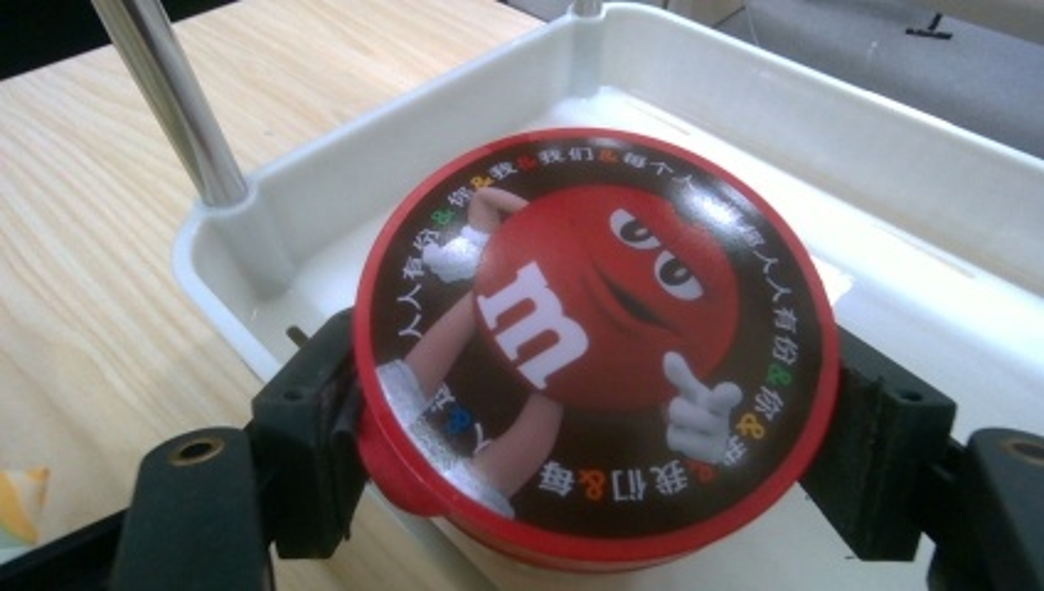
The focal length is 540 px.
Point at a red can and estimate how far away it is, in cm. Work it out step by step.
Position in the image: (592, 343)
Opposite edges: (358, 349), (835, 349)
Size in pixels = 835 − 358 = 477 px
Real size ≈ 6.5 cm
Depth = focal length × real size ÷ size in pixels = 540 × 6.5 ÷ 477 = 7.4 cm
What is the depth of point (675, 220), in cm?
8.3
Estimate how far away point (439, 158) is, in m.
0.21
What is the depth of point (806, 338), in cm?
7.4
